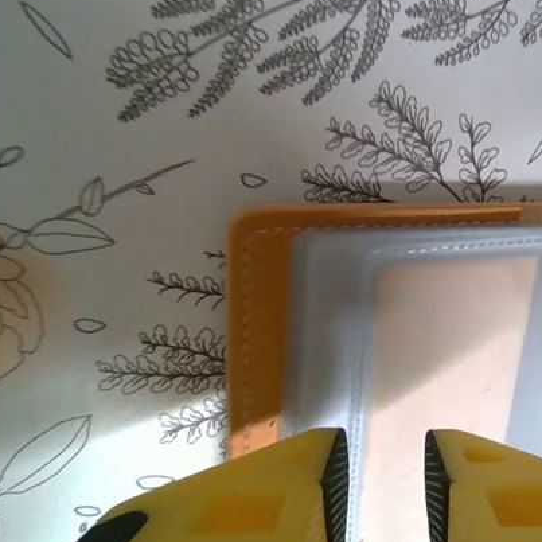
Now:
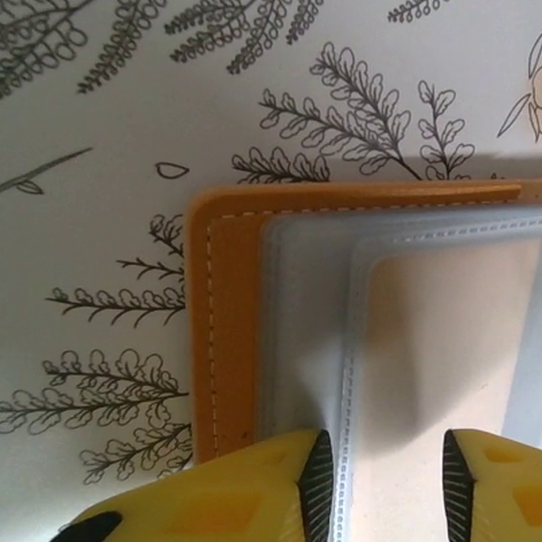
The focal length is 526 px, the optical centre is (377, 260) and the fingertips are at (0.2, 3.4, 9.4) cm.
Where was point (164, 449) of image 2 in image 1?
[227, 420]
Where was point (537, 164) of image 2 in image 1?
out of view
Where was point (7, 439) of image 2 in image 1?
[106, 395]
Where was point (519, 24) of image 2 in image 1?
out of view
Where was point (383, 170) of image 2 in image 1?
[426, 188]
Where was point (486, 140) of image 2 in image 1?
[517, 166]
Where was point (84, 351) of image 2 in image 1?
[171, 326]
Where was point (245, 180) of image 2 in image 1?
[310, 192]
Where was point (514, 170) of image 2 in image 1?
out of view
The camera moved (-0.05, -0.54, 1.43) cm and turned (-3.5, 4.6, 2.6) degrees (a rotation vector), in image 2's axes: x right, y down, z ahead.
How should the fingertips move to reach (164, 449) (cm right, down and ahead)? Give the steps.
Same point in image 1: (227, 420)
Lens distortion: small
Without the rotation = (227, 420) rotated by (3.5, -4.6, -2.6) degrees = (190, 397)
Disparity in y = 397 - 449 = -52 px
Pixels from centre = 397 - 260 = 137 px
Depth = (focal length * move down - pixels from centre * move ahead) / disparity = (526 * (-0.54) - 137 * 1.43) / (-52) = (-284.04 - 195.91) / (-52) = -479.95 / (-52) = 9.2 cm
Right of the camera = (x - centre x) * depth / focal length = (164 - 377) * 9.2 / 526 = -3.7 cm
Down from the camera = (y - centre y) * depth / focal length = (449 - 260) * 9.2 / 526 = 3.3 cm
From the fingertips = (right, down, depth) - fingertips = (-3.7, 3.3, 9.2) - (0.2, 3.4, 9.4) = (-3.9, -0.1, -0.2) cm
Is that point where the fingertips would close? maybe
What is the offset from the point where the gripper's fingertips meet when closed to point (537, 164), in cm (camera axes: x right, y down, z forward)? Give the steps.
Same point in image 1: out of view, so can't triangulate
Depth ≈ 10.3 cm
Right of the camera = (x - centre x) * depth / focal length = (537 - 377) * 10.3 / 526 = 3.1 cm
Down from the camera = (y - centre y) * depth / focal length = (164 - 260) * 10.3 / 526 = -1.9 cm
From the fingertips = (right, down, depth) - fingertips = (3.1, -1.9, 10.3) - (0.2, 3.4, 9.4) = (2.9, -5.3, 0.9) cm
Is that point where the fingertips would close? no
